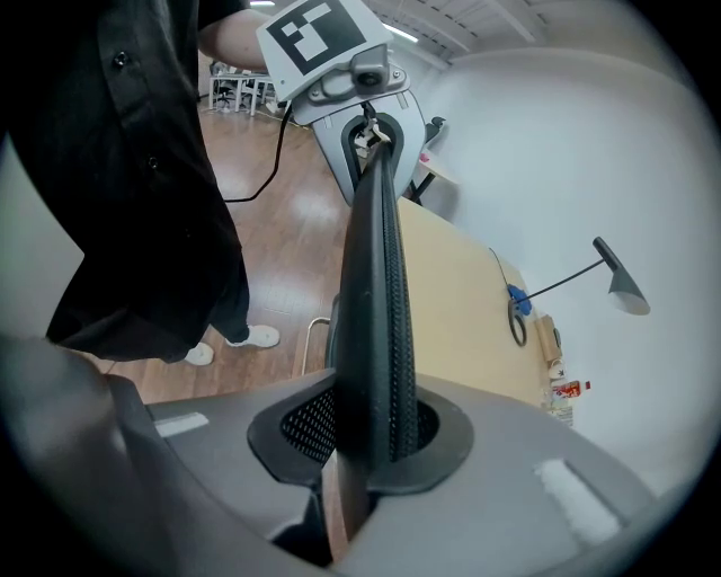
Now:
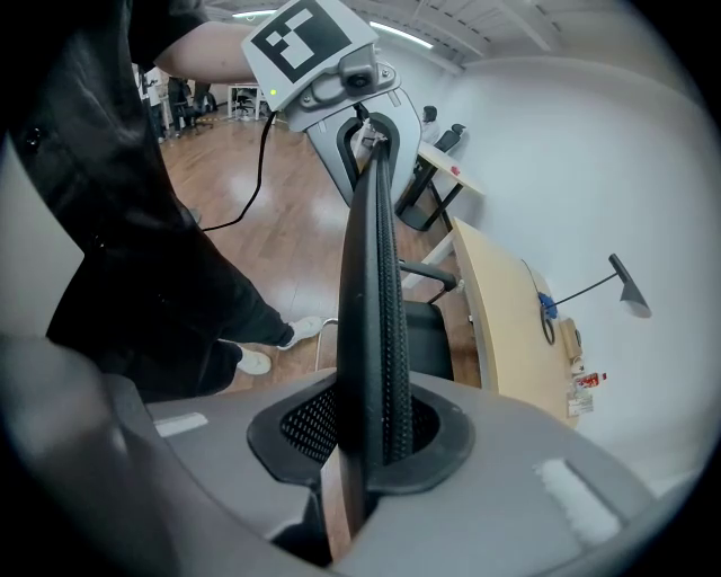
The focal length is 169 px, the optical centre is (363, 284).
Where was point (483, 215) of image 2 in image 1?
[457, 207]
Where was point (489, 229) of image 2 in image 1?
[462, 220]
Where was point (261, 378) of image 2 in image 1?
[203, 369]
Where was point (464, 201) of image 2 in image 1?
[438, 193]
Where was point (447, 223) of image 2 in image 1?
hidden
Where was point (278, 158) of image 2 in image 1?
[254, 150]
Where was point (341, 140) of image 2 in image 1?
moved
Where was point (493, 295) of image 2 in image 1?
[431, 281]
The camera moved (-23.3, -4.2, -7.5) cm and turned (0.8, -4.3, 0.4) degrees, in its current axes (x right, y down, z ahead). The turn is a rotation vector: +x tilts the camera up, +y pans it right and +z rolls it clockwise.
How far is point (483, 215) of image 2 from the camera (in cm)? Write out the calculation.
In image 1: (457, 207)
Lens distortion: too large to triangulate
Depth ≈ 164.9 cm
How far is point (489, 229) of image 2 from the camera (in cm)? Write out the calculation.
In image 1: (462, 220)
Lens distortion: too large to triangulate
Depth ≈ 156.2 cm
